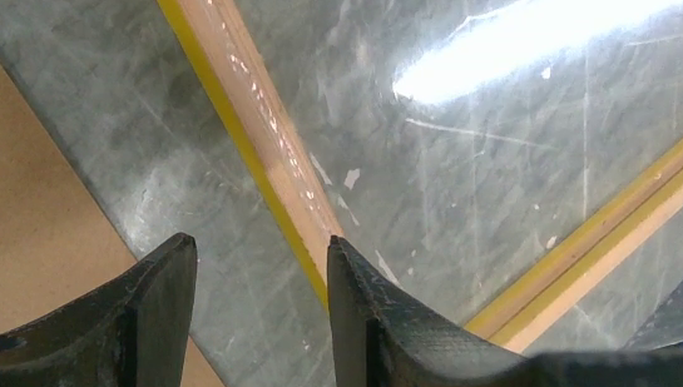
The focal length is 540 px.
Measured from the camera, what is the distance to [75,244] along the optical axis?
163 mm

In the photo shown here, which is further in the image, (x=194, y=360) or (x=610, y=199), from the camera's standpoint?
(x=610, y=199)

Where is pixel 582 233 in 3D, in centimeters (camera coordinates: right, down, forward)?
(13.1, 2.2, 31.4)

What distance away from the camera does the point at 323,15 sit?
19.0cm

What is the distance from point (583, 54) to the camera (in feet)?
0.89

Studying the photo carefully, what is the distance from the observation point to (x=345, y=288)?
0.12 metres

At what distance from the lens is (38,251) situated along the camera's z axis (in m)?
0.16

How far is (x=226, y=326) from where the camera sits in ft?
0.69

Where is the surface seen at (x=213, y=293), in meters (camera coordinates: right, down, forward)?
(-0.049, 0.038, 0.201)

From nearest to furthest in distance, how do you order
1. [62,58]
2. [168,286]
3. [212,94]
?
[168,286] < [62,58] < [212,94]

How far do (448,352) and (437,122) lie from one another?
0.17m

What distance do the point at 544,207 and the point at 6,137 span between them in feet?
0.82

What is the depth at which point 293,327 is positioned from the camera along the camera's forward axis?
22.8cm

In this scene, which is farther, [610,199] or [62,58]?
[610,199]

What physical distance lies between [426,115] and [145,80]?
117 millimetres

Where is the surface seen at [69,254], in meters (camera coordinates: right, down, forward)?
(-0.086, 0.020, 0.163)

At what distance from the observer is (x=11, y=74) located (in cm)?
14.3

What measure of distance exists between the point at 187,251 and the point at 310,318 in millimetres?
102

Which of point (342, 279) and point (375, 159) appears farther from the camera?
point (375, 159)

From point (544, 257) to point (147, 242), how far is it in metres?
0.22

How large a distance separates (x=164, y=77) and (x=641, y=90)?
258mm

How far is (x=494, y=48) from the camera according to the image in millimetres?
240

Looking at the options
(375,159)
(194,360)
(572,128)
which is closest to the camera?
(194,360)
